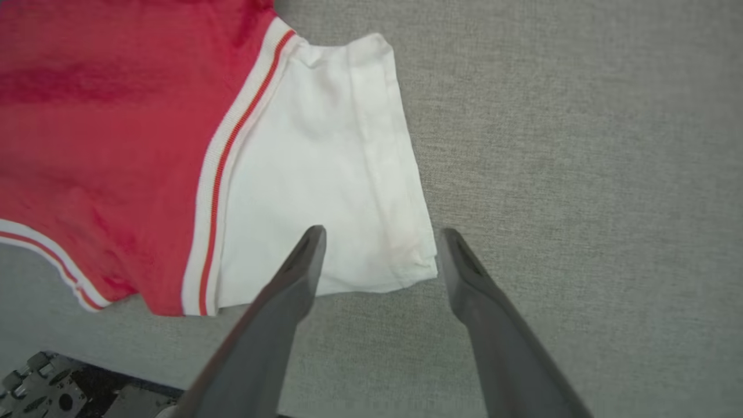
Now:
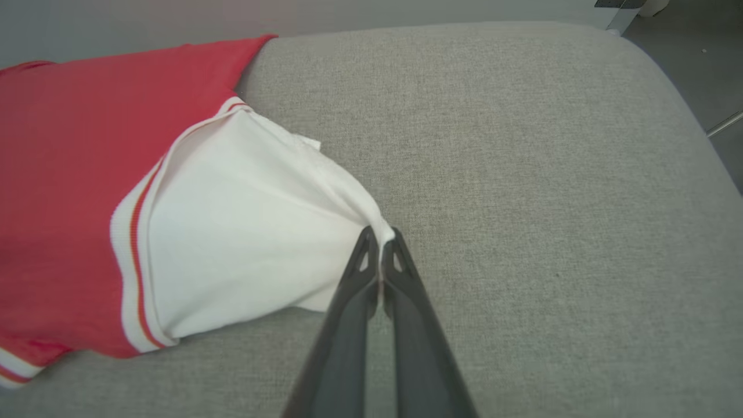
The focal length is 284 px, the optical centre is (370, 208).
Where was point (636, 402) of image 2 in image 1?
out of view
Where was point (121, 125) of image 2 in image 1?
out of view
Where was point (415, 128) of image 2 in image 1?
out of view
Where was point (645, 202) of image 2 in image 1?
out of view
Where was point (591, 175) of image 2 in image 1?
out of view
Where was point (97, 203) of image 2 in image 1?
out of view
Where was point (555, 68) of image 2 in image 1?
out of view
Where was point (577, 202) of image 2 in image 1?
out of view
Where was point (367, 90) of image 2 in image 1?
out of view
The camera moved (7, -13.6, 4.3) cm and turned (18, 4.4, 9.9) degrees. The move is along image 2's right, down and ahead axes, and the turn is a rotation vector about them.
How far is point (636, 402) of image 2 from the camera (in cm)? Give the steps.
Same point in image 1: out of view, so can't triangulate
Estimated depth ≈ 12.7 cm
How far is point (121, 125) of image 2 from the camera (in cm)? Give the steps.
Same point in image 1: out of view, so can't triangulate
Estimated depth ≈ 18.8 cm
